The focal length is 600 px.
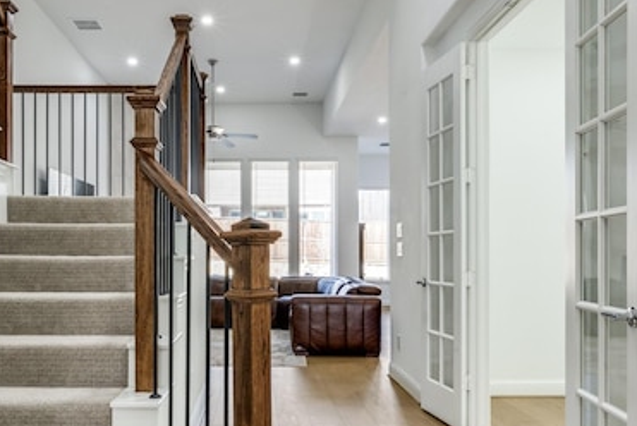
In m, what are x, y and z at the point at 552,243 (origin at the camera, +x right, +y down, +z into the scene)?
(1.76, 0.24, 4.81)

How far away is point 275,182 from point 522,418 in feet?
23.6

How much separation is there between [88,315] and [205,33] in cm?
523

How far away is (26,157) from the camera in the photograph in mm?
6145

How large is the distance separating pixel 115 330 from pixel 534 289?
3.31 metres

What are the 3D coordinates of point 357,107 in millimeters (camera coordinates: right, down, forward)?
(519, -1442, 8657)

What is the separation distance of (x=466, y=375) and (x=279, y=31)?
506 cm

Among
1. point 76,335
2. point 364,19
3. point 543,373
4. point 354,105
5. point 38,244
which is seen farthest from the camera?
point 354,105

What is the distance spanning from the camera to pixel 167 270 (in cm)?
275

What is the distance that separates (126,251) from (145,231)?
1.17 meters

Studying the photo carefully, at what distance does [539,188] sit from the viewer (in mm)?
4849

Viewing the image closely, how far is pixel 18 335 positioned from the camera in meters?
2.62

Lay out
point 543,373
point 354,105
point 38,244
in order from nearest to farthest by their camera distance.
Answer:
point 38,244 < point 543,373 < point 354,105

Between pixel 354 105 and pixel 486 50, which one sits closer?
pixel 486 50

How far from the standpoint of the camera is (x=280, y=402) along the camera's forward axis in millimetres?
4177

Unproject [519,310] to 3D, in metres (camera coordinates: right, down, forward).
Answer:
(1.51, 0.75, 4.71)

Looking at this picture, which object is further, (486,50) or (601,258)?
(486,50)

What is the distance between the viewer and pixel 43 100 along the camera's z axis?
6.60m

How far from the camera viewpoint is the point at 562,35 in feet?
15.4

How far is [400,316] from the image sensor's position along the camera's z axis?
4.79 m

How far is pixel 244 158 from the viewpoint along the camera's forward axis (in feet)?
34.2

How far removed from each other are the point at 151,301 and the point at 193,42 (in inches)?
228

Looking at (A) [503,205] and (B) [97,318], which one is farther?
(A) [503,205]
